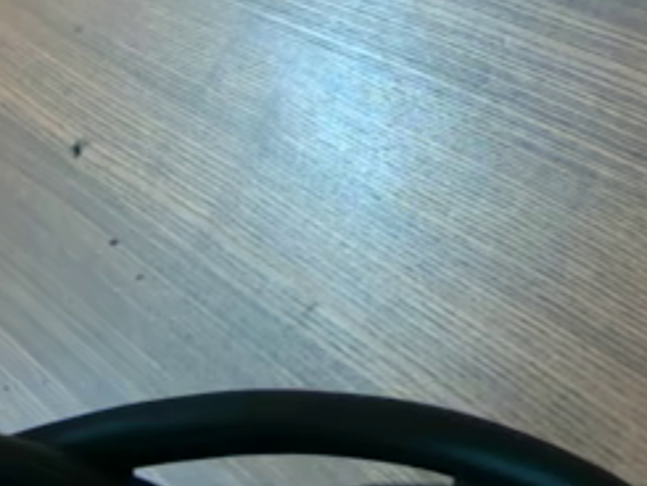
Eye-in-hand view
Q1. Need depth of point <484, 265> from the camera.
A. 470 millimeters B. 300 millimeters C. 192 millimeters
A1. B

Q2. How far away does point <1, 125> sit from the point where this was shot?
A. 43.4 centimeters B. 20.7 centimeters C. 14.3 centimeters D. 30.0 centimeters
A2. A

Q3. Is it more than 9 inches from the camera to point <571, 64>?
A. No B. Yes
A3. B

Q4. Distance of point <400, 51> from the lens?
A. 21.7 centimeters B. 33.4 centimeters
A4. B

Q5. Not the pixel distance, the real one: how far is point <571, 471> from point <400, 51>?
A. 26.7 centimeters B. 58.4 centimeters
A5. A

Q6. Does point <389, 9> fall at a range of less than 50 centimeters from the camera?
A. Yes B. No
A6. A

